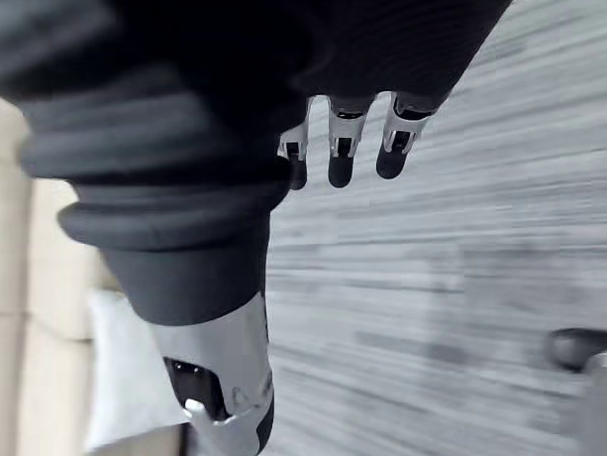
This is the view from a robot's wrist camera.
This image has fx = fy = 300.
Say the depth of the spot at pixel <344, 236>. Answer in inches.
about 30.0 inches
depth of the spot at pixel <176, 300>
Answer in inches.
about 2.3 inches
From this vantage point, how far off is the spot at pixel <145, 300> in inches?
about 2.4 inches
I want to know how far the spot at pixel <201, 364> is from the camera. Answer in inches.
about 2.6 inches
